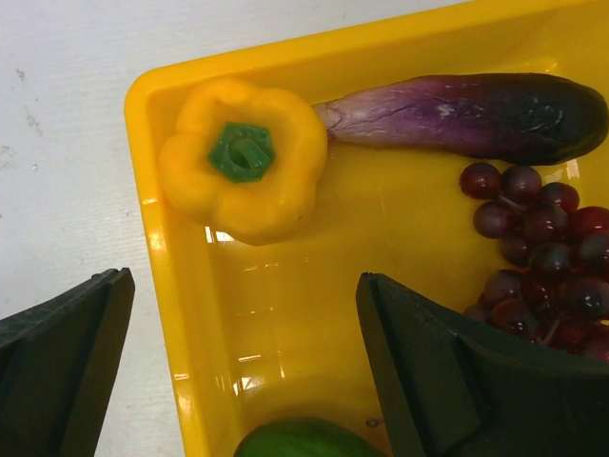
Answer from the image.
Operator: In image terms, which way, right or left, should the gripper shift to go from the yellow-orange bell pepper at <245, 149> over to the dark purple eggplant at <517, 118>?
Robot: right
Operator: If the wrist rolled 180 degrees so the camera is upside down, would the yellow-orange bell pepper at <245, 149> show up to the left or right of the dark purple eggplant at <517, 118>?
Robot: right
